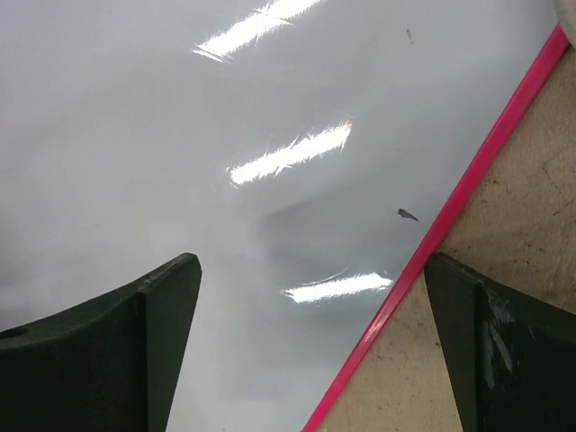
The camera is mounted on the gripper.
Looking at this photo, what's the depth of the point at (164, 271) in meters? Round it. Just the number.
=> 0.12
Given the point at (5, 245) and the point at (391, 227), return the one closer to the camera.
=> point at (391, 227)
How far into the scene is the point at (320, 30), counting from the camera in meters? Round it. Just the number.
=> 0.14
